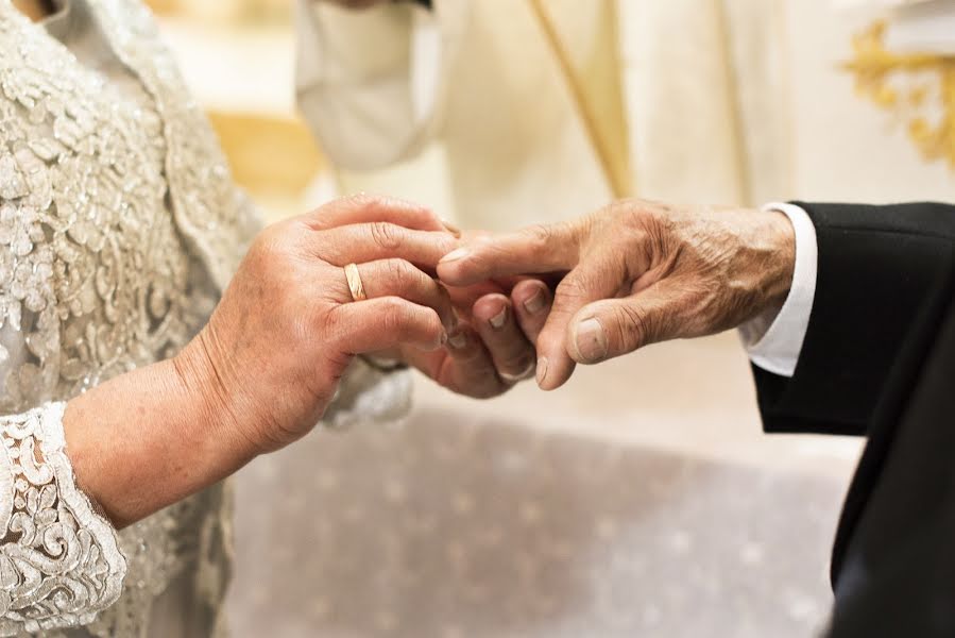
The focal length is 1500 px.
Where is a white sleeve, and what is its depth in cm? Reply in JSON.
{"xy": [795, 312], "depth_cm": 69.2}
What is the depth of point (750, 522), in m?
0.98
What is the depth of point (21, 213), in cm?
62.9
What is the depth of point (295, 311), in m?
0.61
